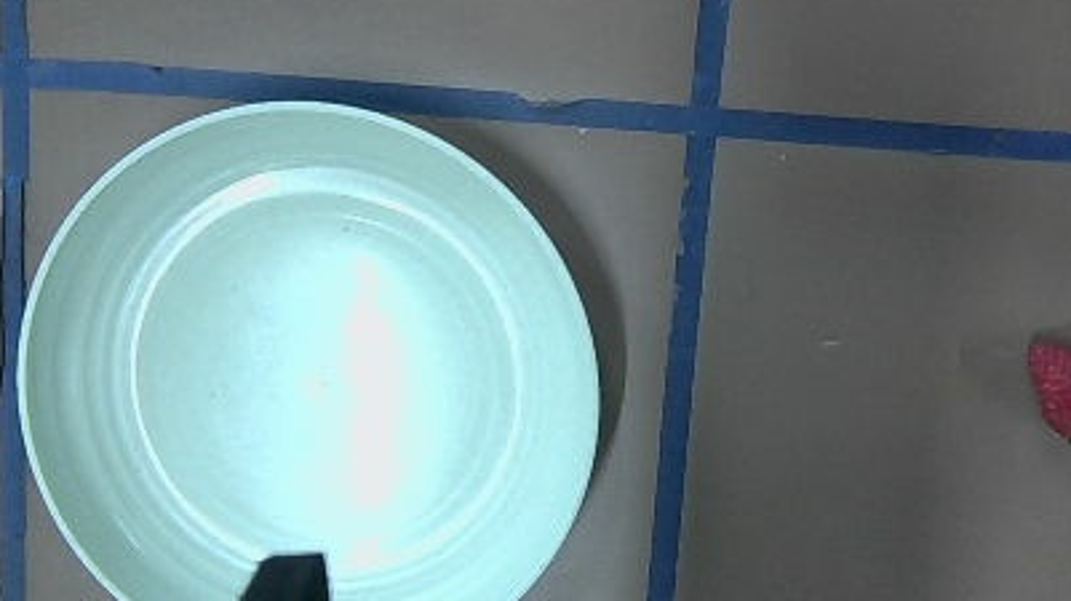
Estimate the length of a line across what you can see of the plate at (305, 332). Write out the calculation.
Physical size ≈ 19.4 cm
Edge pixels: (23, 337), (594, 433)
Size in pixels = √((594 - 23)² + (433 - 337)²) = 579 px
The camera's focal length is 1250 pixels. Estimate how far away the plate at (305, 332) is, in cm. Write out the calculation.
Depth = focal length × physical size / size in pixels = 1250 × 19.4 / 579 = 41.9 cm
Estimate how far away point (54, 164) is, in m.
0.434
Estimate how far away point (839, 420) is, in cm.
43.7
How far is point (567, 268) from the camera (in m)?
0.431
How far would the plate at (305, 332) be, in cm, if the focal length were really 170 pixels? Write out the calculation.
Depth = focal length × physical size / size in pixels = 170 × 19.4 / 579 = 5.7 cm
